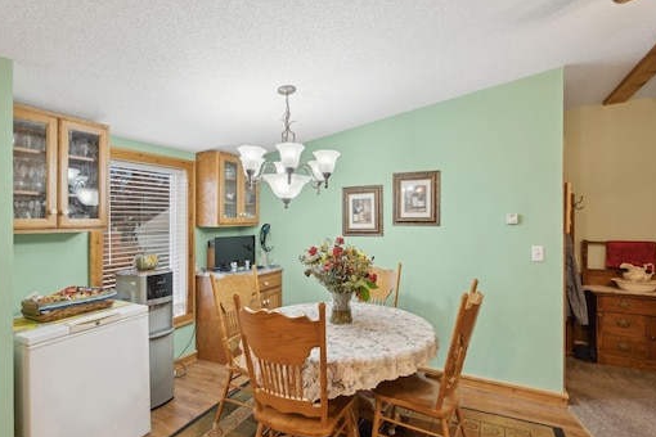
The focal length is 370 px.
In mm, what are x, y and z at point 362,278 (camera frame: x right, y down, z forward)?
(206, 370, 2281)

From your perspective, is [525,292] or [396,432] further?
[525,292]

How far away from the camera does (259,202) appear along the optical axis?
4344mm

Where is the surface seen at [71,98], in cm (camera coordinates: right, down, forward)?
(-158, -74, 220)

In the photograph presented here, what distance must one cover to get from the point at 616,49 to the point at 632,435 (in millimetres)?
2661

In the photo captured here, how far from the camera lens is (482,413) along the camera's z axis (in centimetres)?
280

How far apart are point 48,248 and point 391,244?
2839mm

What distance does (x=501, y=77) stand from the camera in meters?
3.05

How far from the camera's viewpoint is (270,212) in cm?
432

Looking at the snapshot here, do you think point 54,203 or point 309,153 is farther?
point 309,153

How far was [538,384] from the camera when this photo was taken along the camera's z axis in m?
3.05

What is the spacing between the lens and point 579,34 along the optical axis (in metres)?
2.44

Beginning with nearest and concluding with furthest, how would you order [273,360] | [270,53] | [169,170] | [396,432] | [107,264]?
[273,360] < [270,53] < [396,432] < [107,264] < [169,170]

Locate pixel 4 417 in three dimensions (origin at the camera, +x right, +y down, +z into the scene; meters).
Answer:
(-1.59, 0.97, 1.72)

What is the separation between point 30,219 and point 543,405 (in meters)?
3.83

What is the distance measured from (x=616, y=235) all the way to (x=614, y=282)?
494 millimetres

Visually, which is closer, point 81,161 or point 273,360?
point 273,360

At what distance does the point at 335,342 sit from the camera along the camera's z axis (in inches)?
80.4

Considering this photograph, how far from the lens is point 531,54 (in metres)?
2.68

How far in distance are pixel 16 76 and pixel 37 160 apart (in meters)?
0.49

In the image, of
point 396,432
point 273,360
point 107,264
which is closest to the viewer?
point 273,360

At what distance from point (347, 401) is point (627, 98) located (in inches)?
159

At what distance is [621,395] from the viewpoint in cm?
308
